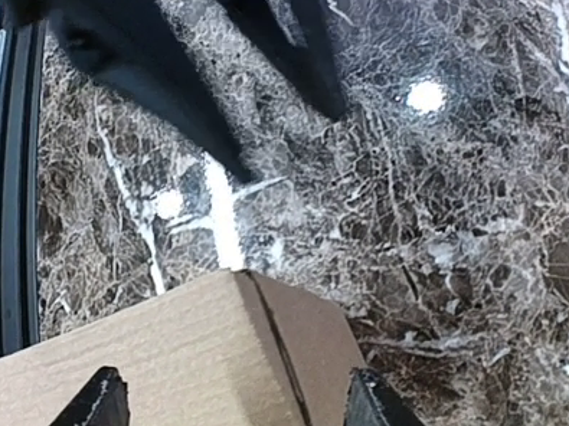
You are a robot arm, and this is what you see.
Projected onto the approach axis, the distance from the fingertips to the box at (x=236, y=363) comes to 0.017 meters.
